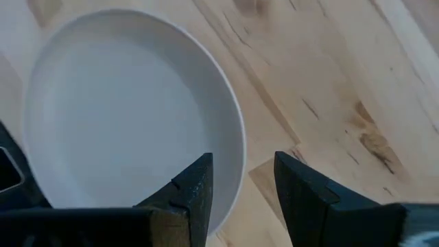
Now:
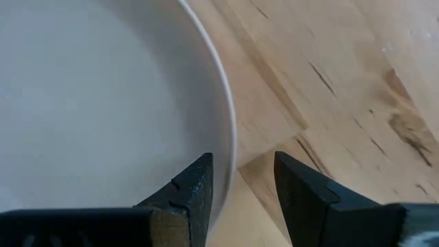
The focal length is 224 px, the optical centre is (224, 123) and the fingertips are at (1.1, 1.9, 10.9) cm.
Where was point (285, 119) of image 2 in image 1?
[283, 135]
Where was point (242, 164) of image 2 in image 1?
[251, 169]
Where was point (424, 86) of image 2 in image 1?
[384, 114]
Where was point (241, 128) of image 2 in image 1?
[250, 140]
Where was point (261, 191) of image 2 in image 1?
[266, 191]
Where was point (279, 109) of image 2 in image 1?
[278, 128]
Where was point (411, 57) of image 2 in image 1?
[372, 92]
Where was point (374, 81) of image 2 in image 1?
[347, 110]
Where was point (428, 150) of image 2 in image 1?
[390, 161]
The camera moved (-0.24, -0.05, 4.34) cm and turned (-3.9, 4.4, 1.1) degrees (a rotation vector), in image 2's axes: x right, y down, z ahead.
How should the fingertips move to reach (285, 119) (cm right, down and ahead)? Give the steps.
Same point in image 1: (283, 135)
Lens distortion: small
With the camera's turn undone = (283, 135) rotated by (3.9, -4.4, -1.1) degrees = (265, 119)
Disparity in x = 265 − 285 = -20 px
Pixels from centre = 265 − 224 = 41 px
Depth = (focal length × move right − pixels from centre × move ahead) ÷ disparity = (224 × (-0.24) − 41 × 4.34) ÷ (-20) = (-53.76 − 177.94) ÷ (-20) = -231.7 ÷ (-20) = 11.6 cm
Right of the camera = (x − centre x) × depth ÷ focal length = (285 − 224) × 11.6 ÷ 224 = 3.2 cm
Down from the camera = (y − centre y) × depth ÷ focal length = (119 − 123) × 11.6 ÷ 224 = -0.2 cm
From the fingertips = (right, down, depth) − fingertips = (3.2, -0.2, 11.6) − (1.1, 1.9, 10.9) = (2.1, -2.1, 0.7) cm
Would closing now pinch that exact spot? maybe
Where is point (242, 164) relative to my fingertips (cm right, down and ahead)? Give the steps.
Same point in image 1: (251, 169)
Lens distortion: small
With the camera's turn undone = (251, 169) rotated by (3.9, -4.4, -1.1) degrees = (234, 153)
Disparity in y = 153 − 164 = -11 px
Pixels from centre = 153 − 123 = 30 px
Depth = (focal length × move down − pixels from centre × move ahead) ÷ disparity = (224 × (-0.05) − 30 × 4.34) ÷ (-11) = (-11.2 − 130.2) ÷ (-11) = -141.4 ÷ (-11) = 12.9 cm
Right of the camera = (x − centre x) × depth ÷ focal length = (242 − 224) × 12.9 ÷ 224 = 1.0 cm
Down from the camera = (y − centre y) × depth ÷ focal length = (164 − 123) × 12.9 ÷ 224 = 2.4 cm
From the fingertips = (right, down, depth) − fingertips = (1.0, 2.4, 12.9) − (1.1, 1.9, 10.9) = (-0.1, 0.5, 2.0) cm
Would closing now pinch that exact spot? no
